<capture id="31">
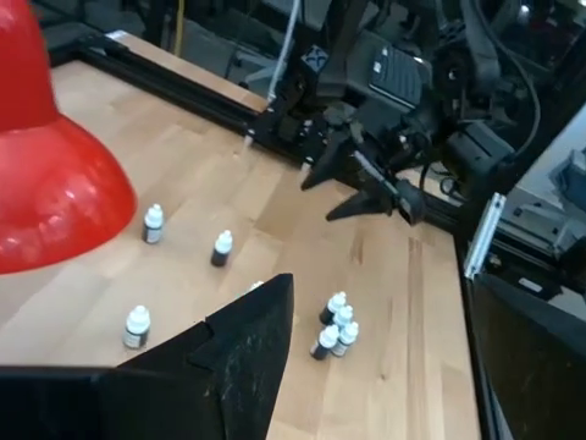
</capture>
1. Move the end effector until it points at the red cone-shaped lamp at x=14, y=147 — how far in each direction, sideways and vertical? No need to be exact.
17 centimetres to the left and 2 centimetres up
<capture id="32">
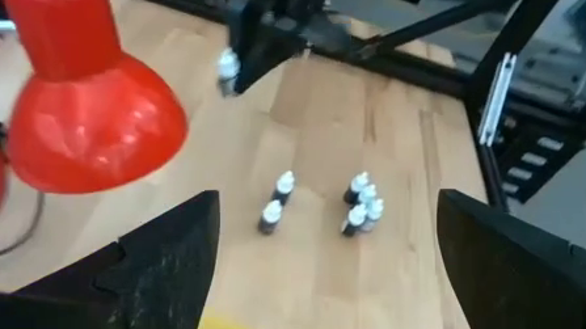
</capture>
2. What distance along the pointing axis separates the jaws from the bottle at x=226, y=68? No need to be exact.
~32 centimetres
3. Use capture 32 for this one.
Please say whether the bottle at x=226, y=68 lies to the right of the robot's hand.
No
